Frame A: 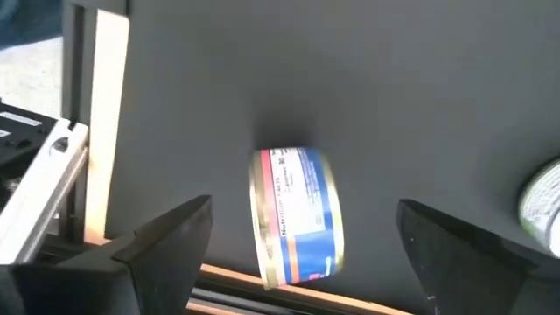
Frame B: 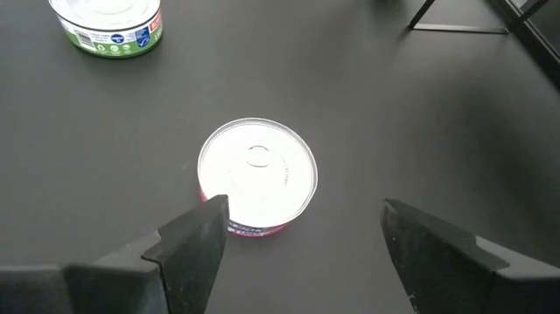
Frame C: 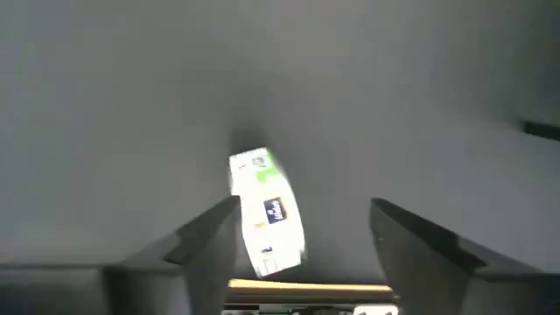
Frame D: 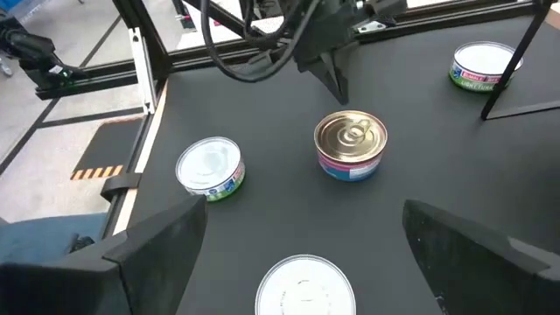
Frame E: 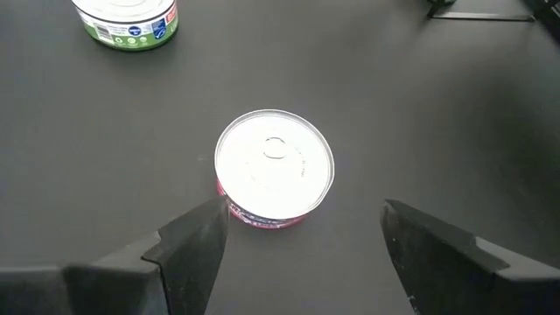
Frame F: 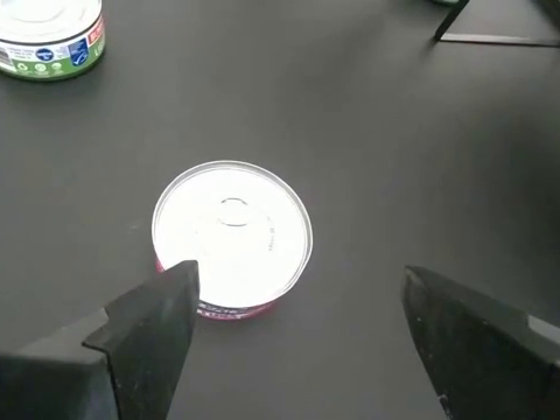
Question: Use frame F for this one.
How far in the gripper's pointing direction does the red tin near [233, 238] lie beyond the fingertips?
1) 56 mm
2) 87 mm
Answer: 2) 87 mm

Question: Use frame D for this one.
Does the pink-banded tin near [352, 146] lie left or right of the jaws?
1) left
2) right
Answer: 2) right

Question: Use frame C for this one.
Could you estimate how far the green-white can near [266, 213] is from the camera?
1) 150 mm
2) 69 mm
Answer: 1) 150 mm

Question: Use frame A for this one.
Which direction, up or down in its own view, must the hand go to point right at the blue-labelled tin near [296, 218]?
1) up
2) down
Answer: 2) down

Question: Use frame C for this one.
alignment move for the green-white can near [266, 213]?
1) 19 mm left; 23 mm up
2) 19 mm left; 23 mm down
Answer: 2) 19 mm left; 23 mm down

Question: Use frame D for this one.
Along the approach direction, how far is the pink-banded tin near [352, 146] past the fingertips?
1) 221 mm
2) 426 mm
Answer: 1) 221 mm

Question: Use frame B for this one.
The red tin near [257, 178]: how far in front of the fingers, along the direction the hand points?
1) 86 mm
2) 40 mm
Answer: 1) 86 mm

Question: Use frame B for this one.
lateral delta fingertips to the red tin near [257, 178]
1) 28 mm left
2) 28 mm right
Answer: 1) 28 mm left

